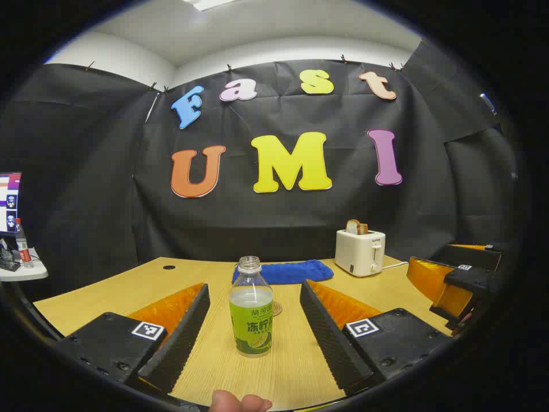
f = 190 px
[INFO] farther target (the surface at (153,126), the small round coaster at (277,309)): The surface at (153,126).
[INFO] depth reading for the surface at (259,138): 29.3 inches.
[INFO] farther object (the surface at (197,117) | the surface at (334,306)): The surface at (197,117).
